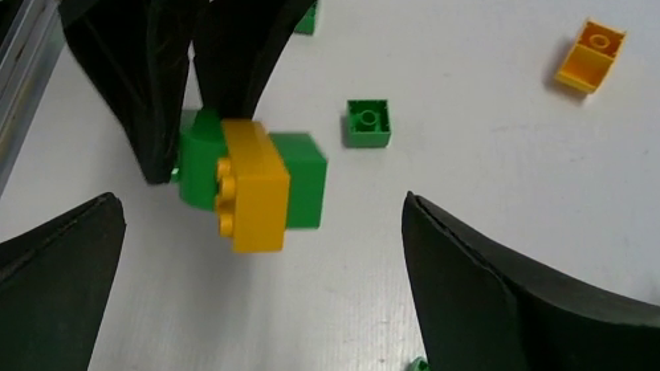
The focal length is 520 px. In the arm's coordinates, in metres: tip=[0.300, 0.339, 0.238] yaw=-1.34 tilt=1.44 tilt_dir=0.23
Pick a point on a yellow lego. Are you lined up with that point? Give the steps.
Yellow lego: at (252, 175)
Spot straight below the gripper: (270, 353)
Gap right in the image ≈ -0.005 m
Gap up in the image ≈ 0.026 m
Image right, in the arm's axes = (cos(yaw), sin(yaw)) = (cos(-1.34), sin(-1.34)) = (0.229, -0.973)
Image up, in the arm's axes = (-sin(yaw), cos(yaw)) = (0.973, 0.229)
Move = gap right · image right + gap up · image up = -0.005 · (0.229, -0.973) + 0.026 · (0.973, 0.229) = (0.024, 0.011) m
Goal = tip + move = (0.300, 0.339) + (0.024, 0.011) = (0.324, 0.350) m
Distance to move = √(0.024² + 0.011²) = 0.026 m
Lined up (within 0.02 m)? 0.026 ≥ 0.02, so no
